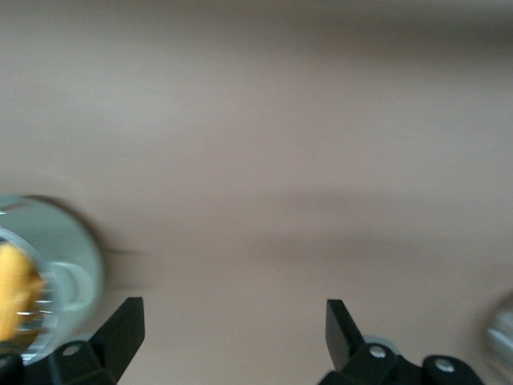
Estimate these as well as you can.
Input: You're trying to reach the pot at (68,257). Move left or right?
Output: left
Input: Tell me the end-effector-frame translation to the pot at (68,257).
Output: left 267 mm, down 67 mm and forward 287 mm
